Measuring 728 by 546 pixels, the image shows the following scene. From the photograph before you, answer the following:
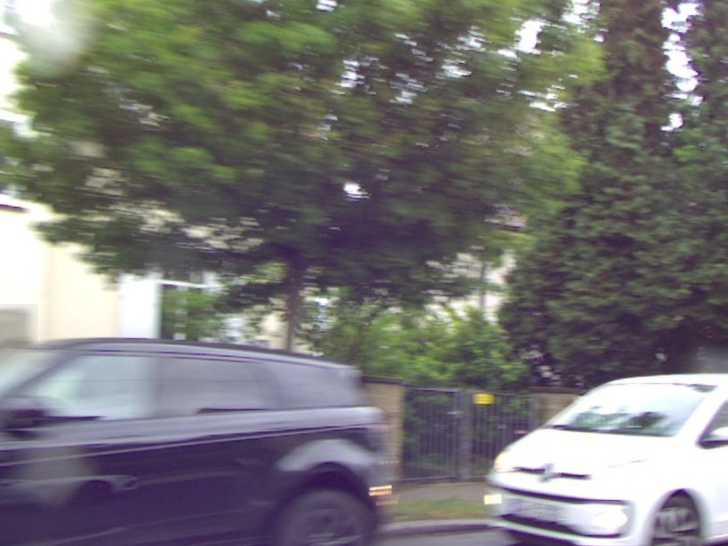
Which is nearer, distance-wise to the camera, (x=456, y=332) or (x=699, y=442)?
(x=699, y=442)

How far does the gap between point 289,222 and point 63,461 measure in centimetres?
435

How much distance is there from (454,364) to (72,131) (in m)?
11.2

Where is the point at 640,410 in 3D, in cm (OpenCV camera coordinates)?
(264, 128, 863)

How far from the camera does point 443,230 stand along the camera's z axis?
8.97 m

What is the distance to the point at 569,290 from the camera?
1608cm

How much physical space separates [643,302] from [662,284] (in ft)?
1.80

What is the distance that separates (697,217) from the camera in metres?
15.7

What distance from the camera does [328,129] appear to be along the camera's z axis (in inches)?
302

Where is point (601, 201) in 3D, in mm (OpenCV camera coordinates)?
(4317, -1237, 16681)

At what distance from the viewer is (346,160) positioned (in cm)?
872

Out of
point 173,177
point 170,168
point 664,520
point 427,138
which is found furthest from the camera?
point 427,138

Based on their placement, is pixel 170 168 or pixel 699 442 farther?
pixel 170 168

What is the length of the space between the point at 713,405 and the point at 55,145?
6.36m

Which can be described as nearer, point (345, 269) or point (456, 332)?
point (345, 269)

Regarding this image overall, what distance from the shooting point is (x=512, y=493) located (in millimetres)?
6936

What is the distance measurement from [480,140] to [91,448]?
492 centimetres

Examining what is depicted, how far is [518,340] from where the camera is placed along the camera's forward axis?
17.6m

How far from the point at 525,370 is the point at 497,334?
100cm

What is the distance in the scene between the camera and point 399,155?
366 inches

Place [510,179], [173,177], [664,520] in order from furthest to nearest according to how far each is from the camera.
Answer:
[510,179]
[173,177]
[664,520]

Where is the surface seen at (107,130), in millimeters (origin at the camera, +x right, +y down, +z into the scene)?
(-2228, -1178, 7659)

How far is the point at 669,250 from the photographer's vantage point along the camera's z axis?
15018mm
